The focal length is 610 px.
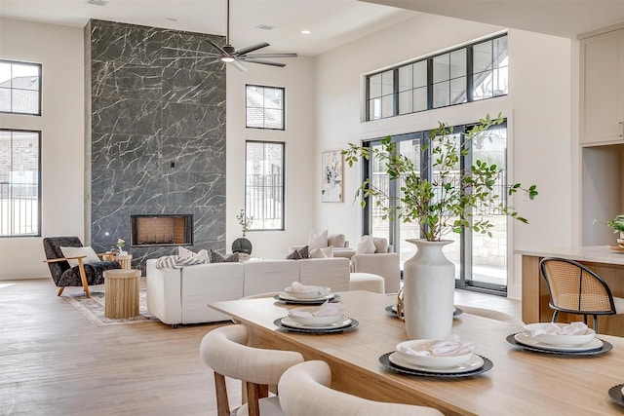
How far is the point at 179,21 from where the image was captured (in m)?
10.1

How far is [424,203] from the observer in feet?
6.49

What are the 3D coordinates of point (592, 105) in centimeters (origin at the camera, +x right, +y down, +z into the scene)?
(242, -89, 531)

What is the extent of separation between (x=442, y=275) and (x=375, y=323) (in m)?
0.43

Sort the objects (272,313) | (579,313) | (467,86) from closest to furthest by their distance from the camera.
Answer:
(272,313)
(579,313)
(467,86)

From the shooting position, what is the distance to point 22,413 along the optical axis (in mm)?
3551

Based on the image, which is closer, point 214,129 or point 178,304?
point 178,304

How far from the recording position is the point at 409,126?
961cm

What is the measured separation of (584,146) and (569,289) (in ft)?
7.41

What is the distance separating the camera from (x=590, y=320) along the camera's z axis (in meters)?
4.26

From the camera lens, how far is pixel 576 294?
11.7ft

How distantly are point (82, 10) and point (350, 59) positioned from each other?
459cm

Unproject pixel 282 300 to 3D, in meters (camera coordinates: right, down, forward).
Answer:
(-0.13, 0.41, 2.75)

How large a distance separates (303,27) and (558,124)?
15.8ft

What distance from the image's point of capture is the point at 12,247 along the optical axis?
9.97 metres

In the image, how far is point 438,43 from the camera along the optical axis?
907 cm

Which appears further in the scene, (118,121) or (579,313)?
(118,121)

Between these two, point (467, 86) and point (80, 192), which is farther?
point (80, 192)

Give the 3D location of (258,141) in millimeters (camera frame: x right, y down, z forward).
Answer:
(-1025, -1278, 11844)

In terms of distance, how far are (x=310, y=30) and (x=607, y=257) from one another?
771cm

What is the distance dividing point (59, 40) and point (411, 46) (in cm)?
583

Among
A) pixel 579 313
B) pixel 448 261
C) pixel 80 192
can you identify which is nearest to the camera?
pixel 448 261

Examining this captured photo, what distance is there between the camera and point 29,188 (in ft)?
33.3
